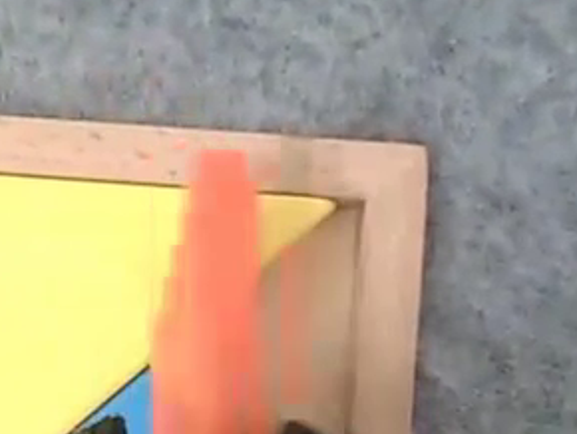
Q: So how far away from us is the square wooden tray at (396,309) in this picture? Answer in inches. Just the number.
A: 5.7
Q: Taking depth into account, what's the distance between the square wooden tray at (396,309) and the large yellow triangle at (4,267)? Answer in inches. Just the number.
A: 2.5
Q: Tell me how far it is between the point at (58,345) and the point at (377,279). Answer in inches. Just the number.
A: 2.1
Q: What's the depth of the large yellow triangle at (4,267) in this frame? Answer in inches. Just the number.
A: 5.7
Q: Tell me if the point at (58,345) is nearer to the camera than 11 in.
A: Yes
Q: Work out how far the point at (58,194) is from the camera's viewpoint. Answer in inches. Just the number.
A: 5.8
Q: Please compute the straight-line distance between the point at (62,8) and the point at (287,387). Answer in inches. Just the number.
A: 3.1
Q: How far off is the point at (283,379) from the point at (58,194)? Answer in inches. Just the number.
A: 1.9
